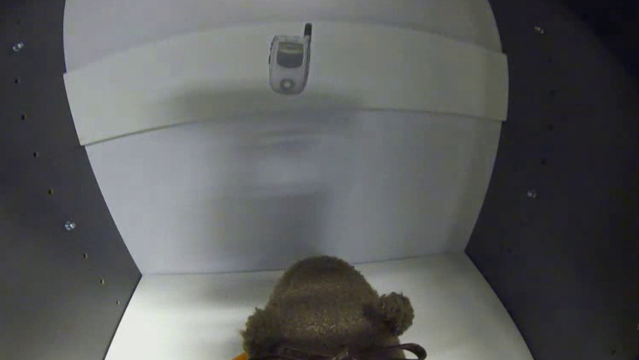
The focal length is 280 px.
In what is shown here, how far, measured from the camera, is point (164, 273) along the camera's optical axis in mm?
236

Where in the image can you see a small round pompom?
(393, 311)

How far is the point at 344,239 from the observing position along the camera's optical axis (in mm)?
243

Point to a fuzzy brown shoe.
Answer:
(328, 340)

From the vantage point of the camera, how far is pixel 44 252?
108 millimetres

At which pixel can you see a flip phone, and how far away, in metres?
[289, 63], 0.170 metres

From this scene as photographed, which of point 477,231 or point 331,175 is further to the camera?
point 477,231

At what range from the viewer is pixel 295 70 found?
173 mm

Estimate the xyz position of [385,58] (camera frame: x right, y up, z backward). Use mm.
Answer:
(48, 98, -175)

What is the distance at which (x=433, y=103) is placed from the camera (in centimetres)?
19.3

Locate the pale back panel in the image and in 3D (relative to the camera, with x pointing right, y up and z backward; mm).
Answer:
(275, 195), at (-34, -13, -213)

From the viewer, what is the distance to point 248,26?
154mm

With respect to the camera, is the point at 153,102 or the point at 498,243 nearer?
the point at 153,102

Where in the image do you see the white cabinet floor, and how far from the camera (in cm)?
(164,340), 15.9 cm

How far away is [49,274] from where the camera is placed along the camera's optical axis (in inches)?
4.22

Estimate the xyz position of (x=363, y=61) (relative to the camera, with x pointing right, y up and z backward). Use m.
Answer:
(0.033, 0.094, -0.175)

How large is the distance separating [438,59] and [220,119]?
165 mm

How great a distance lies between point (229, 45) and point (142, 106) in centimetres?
7.7

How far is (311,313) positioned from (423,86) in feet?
0.605

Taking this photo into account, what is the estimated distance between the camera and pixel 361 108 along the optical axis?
19.1 centimetres

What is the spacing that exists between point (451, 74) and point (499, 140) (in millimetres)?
79
